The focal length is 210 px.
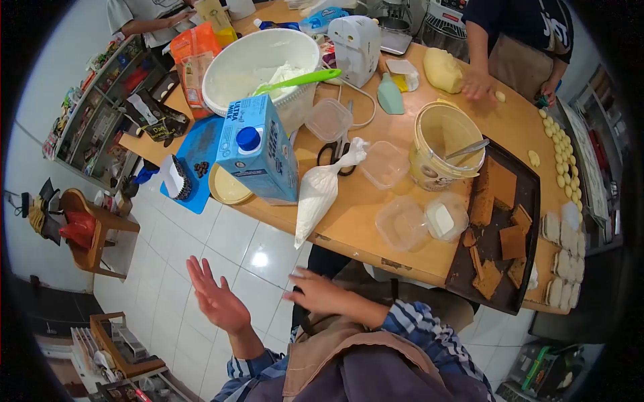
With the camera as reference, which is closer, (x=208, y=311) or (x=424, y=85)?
(x=208, y=311)

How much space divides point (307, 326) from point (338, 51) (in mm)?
648

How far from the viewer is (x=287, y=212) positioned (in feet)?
1.301

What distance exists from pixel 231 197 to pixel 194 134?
24.9cm

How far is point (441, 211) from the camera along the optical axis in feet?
1.120

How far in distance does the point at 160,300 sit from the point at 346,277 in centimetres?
139.8

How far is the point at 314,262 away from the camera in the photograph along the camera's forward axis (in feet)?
2.011

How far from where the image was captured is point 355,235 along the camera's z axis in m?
0.361

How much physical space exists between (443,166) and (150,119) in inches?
27.77

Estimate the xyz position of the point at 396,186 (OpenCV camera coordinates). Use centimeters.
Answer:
(14.1, -2.9, 37.2)

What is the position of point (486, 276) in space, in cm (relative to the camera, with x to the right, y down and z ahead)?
(31.7, 14.3, 28.4)

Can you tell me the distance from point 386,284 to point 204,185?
0.562 meters

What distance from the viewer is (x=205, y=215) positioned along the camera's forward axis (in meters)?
1.202

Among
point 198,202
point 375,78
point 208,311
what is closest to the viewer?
point 208,311

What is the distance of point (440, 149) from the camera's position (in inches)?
14.94

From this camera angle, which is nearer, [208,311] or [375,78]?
[208,311]

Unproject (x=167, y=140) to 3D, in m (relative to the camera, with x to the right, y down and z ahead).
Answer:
(-0.484, -0.193, 0.490)

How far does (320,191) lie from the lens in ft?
1.070

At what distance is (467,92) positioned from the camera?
35.1cm

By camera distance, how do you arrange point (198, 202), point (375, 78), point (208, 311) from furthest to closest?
1. point (375, 78)
2. point (198, 202)
3. point (208, 311)

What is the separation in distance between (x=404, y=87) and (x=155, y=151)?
30.15 inches

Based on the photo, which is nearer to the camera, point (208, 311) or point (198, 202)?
point (208, 311)

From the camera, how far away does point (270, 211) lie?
0.398m
